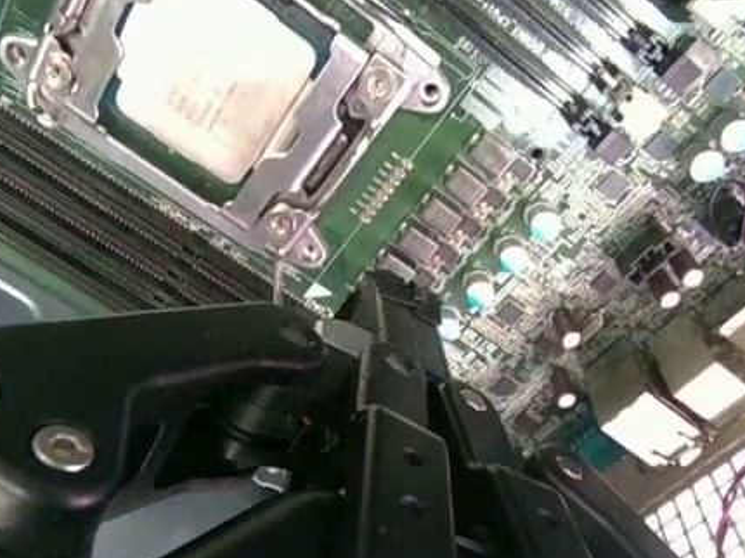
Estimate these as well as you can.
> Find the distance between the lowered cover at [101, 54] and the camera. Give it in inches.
6.7 inches
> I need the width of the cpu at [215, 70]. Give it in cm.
4.3 centimeters
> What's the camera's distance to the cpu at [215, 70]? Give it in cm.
17.0 centimeters
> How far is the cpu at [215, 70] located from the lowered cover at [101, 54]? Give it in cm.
3.0 centimeters
